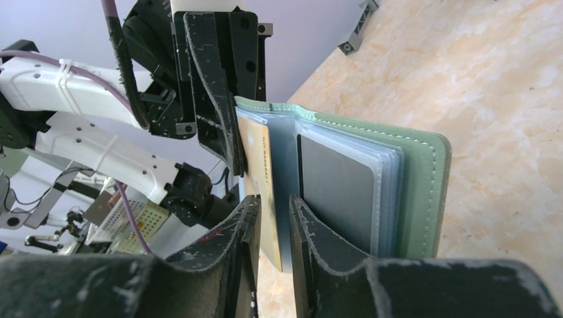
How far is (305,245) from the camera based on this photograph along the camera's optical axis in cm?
9.2

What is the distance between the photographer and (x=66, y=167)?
2.484 feet

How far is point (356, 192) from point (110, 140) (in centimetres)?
45.2

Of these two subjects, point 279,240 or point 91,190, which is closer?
point 279,240

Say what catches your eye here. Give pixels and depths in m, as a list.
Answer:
- tan credit card (257, 159): 0.157 m

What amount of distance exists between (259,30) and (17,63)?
0.320 meters

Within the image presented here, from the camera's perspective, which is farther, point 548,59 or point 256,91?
point 548,59

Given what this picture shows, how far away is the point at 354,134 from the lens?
10.7cm

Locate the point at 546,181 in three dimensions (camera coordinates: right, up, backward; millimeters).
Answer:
(205, -16, -219)

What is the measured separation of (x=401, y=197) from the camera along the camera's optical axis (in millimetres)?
92

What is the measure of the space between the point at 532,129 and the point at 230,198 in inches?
20.04

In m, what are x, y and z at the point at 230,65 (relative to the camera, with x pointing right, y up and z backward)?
(-0.037, 0.071, -0.211)

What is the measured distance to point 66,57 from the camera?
2.095 feet

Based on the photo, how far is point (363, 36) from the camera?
0.597m

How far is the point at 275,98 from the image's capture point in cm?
76.4

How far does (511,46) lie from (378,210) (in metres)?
0.340

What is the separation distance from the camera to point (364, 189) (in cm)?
9.7
